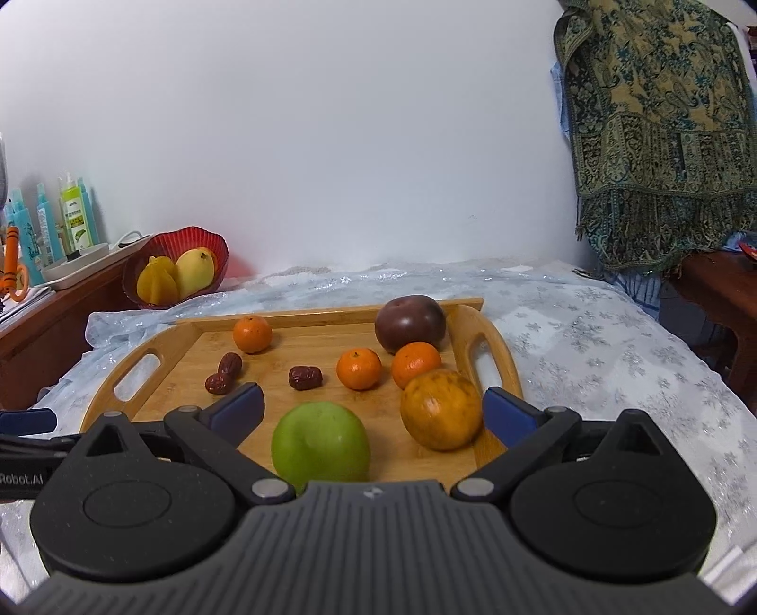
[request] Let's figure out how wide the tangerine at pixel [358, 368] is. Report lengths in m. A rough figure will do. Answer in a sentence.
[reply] The tangerine at pixel [358, 368] has a width of 0.04 meters.
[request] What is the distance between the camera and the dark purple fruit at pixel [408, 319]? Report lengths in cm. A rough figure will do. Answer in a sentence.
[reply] The z-distance from the camera to the dark purple fruit at pixel [408, 319] is 31 centimeters.
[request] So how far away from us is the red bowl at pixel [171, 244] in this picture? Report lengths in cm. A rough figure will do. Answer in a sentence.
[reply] The camera is separated from the red bowl at pixel [171, 244] by 66 centimeters.
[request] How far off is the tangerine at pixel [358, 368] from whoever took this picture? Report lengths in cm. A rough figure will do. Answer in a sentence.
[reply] The tangerine at pixel [358, 368] lies at roughly 28 centimeters from the camera.
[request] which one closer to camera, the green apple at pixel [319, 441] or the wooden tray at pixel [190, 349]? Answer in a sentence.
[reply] For the green apple at pixel [319, 441] versus the wooden tray at pixel [190, 349], closer to the camera is the green apple.
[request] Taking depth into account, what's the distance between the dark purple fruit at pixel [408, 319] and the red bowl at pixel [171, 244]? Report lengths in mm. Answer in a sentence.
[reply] The distance of the dark purple fruit at pixel [408, 319] from the red bowl at pixel [171, 244] is about 597 millimeters.
